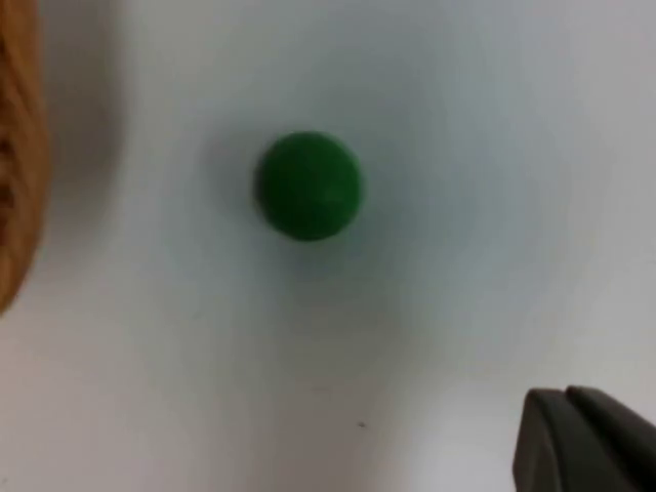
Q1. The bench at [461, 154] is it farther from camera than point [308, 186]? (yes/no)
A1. yes

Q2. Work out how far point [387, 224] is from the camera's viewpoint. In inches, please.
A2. 10.6 inches

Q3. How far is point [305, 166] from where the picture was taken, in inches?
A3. 9.3 inches

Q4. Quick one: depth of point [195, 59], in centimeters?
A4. 27.8 centimeters

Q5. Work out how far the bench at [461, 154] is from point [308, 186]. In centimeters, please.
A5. 7.7 centimeters

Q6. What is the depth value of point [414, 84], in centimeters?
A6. 27.4 centimeters

